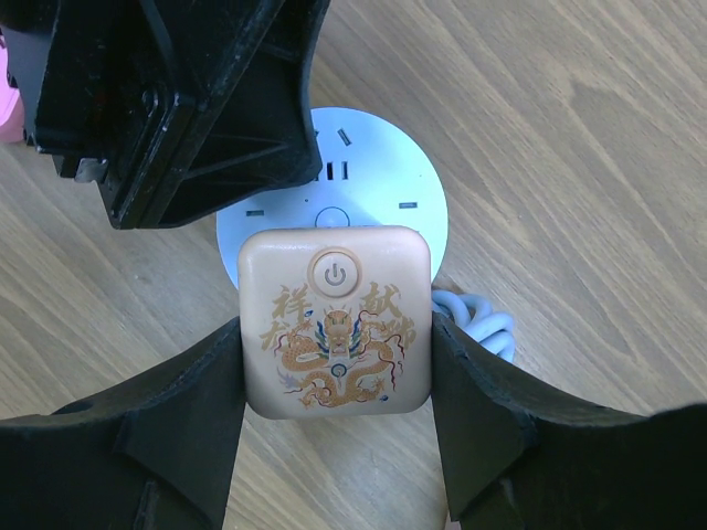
Operator: Which has the lower depth value, the surface at (340,490) or the surface at (180,74)?
A: the surface at (340,490)
B: the surface at (180,74)
Robot: B: the surface at (180,74)
Operator: Which of these is closer to the viewer: the surface at (161,61) or the surface at (539,190)?
A: the surface at (161,61)
B: the surface at (539,190)
Robot: A: the surface at (161,61)
Operator: checking depth order, the surface at (458,368) or the surface at (655,382) nearer the camera?
A: the surface at (458,368)
B: the surface at (655,382)
Robot: A: the surface at (458,368)
Operator: From the camera, how far is the surface at (55,160)?
A: 20 centimetres
B: 11 centimetres
Robot: B: 11 centimetres
